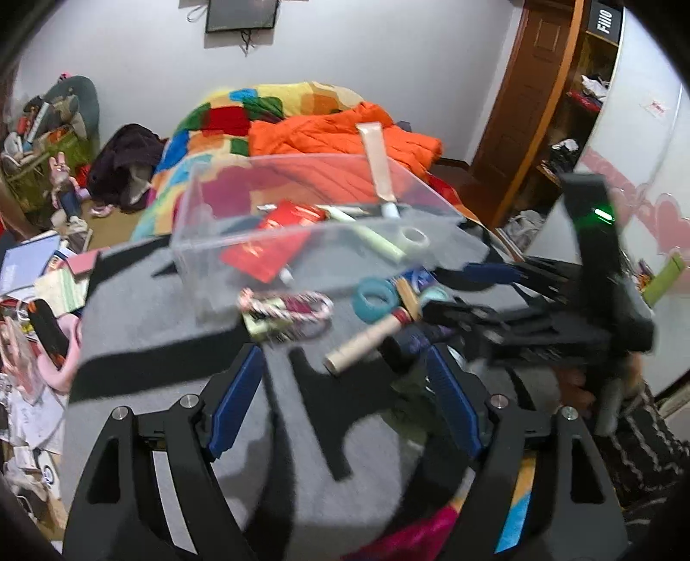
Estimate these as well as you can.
The spot at pixel column 319, row 91 lies at roughly 29.8 inches from the camera.
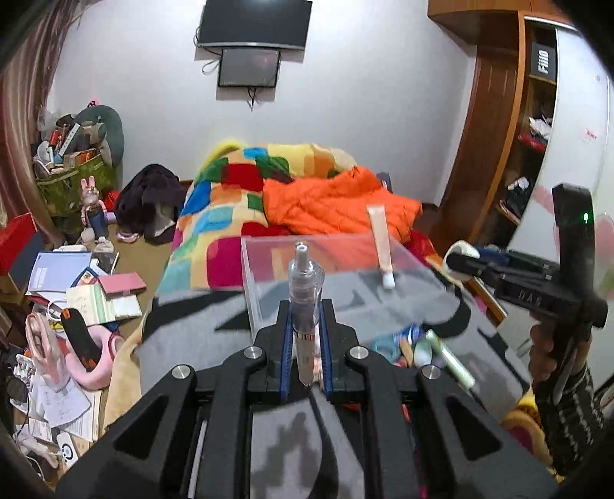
The spot at pixel column 250, row 299 lies at roughly 9.0 inches from the camera.
